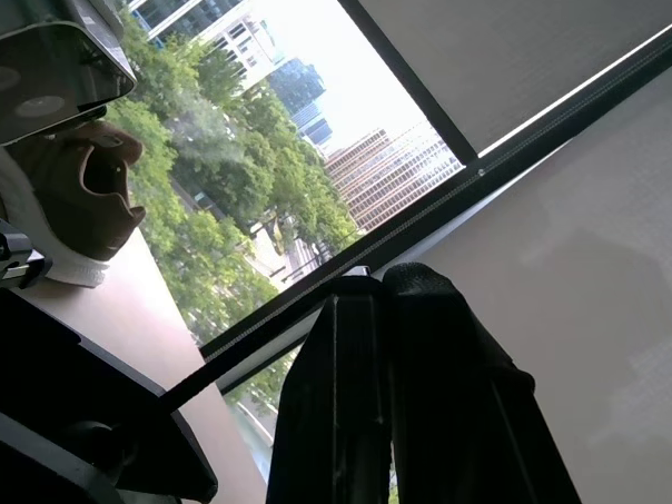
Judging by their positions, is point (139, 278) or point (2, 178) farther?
point (139, 278)

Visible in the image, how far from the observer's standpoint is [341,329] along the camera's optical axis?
0.07 meters

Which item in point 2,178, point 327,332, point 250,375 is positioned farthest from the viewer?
point 250,375

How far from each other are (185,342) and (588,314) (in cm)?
53.8

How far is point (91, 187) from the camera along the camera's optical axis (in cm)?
40.6

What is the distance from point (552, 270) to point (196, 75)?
32.41 inches

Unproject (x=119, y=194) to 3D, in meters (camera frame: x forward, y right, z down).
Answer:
(0.403, -0.200, -0.053)

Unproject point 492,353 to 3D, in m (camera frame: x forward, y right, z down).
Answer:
(0.066, 0.024, 0.015)

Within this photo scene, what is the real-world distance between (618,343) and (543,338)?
0.09 metres

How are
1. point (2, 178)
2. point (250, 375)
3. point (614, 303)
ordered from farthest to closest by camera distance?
point (250, 375) > point (614, 303) > point (2, 178)

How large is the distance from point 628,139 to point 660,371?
0.998 feet

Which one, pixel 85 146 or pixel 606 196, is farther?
pixel 606 196

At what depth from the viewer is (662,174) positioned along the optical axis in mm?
570

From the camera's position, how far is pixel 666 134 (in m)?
0.58

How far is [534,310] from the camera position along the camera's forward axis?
601 millimetres

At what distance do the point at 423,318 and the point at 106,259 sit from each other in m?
0.43

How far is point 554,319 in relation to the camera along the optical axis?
1.933 ft

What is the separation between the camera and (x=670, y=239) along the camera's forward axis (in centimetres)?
55.3

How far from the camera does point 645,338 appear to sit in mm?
541

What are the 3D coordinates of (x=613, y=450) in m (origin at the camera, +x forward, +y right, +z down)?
(0.537, 0.344, 0.246)

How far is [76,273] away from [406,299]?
1.378 feet

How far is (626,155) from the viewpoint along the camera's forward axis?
1.925 ft

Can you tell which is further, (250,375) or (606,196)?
(250,375)
